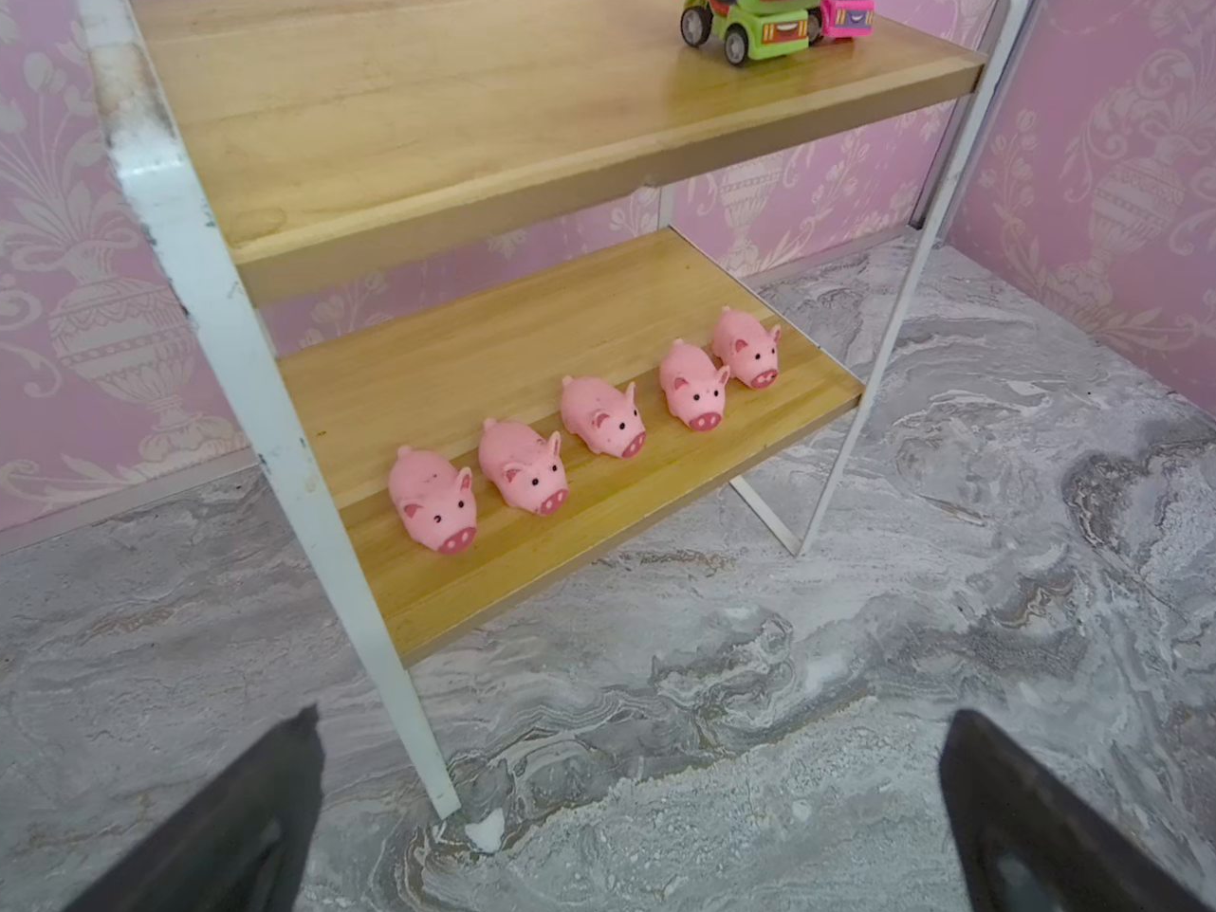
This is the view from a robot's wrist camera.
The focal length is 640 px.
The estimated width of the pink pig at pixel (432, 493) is 1.6 in.
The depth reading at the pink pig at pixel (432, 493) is 10.8 in.
